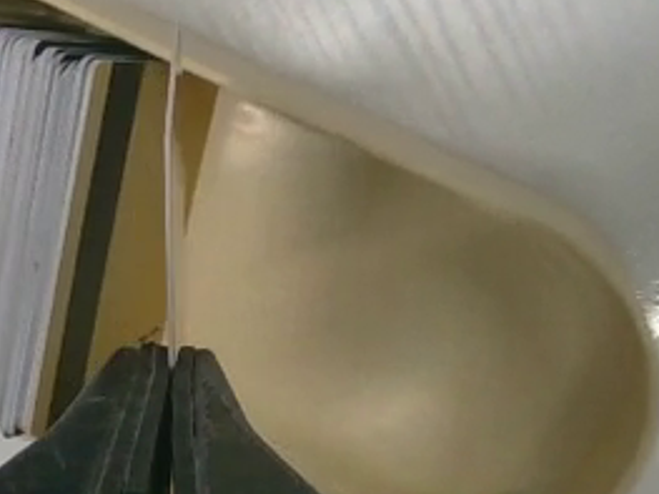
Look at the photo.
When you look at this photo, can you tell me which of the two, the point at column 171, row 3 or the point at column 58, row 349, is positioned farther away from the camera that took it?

The point at column 171, row 3.

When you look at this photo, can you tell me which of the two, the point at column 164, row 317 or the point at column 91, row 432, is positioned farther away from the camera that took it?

The point at column 164, row 317.

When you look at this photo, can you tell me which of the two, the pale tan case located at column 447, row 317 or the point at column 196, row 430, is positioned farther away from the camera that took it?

The pale tan case located at column 447, row 317.

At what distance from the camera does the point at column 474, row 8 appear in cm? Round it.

Around 23 cm.

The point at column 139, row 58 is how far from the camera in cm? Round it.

Around 21 cm.

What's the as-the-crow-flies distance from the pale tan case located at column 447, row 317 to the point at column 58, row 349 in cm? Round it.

Around 9 cm.

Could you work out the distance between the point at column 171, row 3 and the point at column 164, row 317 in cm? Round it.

Around 8 cm.

